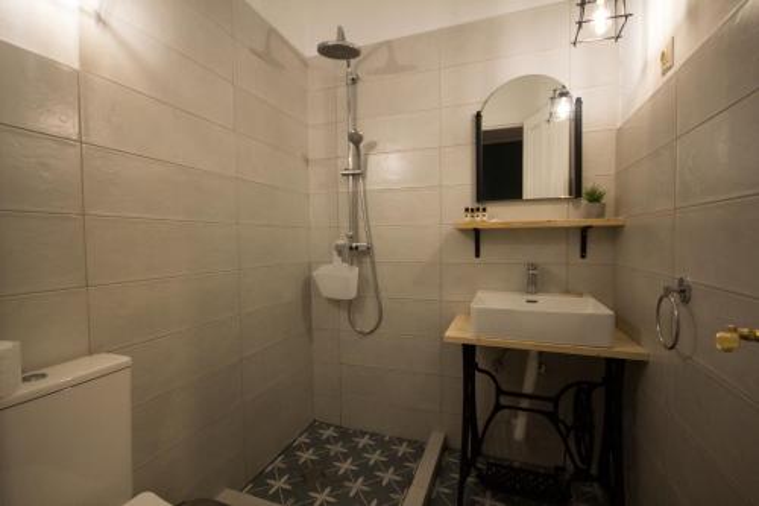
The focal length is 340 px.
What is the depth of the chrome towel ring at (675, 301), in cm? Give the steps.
Edges: (684, 277), (664, 348)
Real span ≈ 22.2 cm
Span in the image = √((684 - 664)² + (348 - 277)²) = 74 px
Depth = focal length · real span / span in the image = 340 · 22.2 / 74 = 102.0 cm
